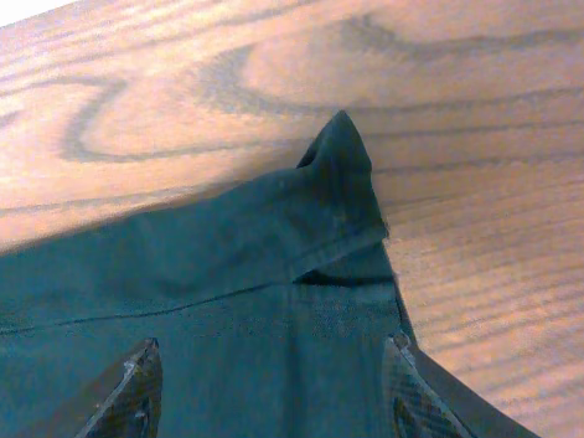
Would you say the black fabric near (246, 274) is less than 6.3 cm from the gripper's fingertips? no
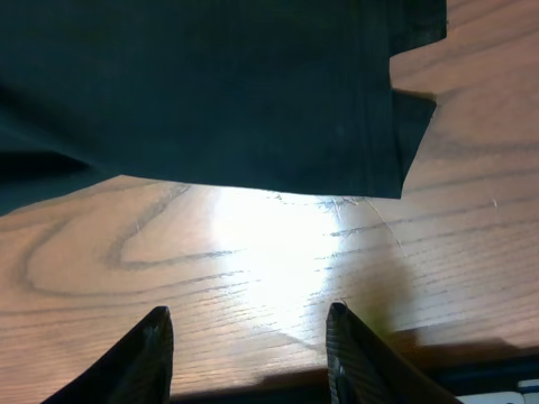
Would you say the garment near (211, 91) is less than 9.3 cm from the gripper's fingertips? no
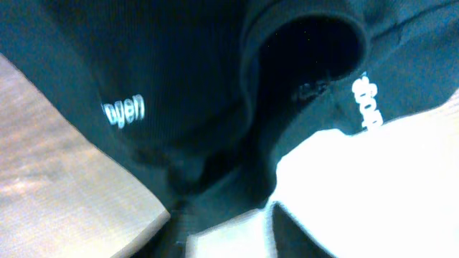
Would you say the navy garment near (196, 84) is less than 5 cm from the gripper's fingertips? no
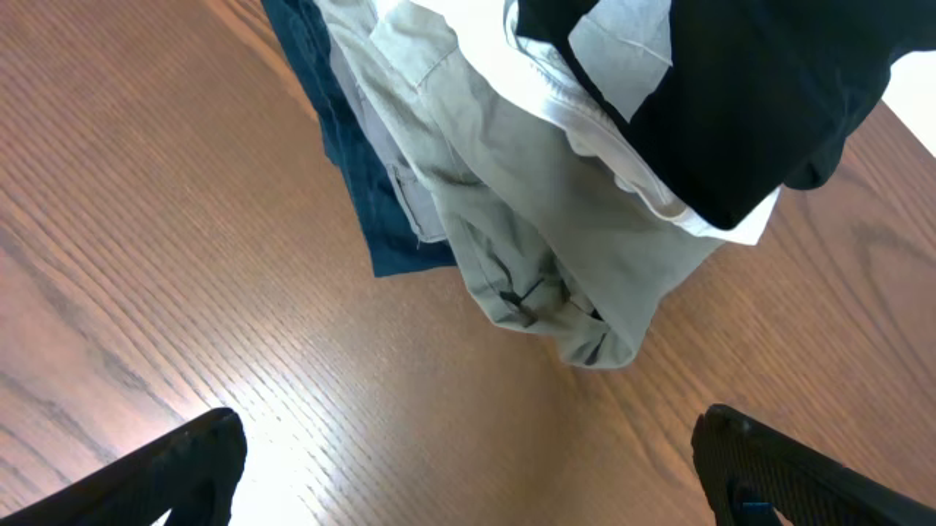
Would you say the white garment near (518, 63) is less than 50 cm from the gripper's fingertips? yes
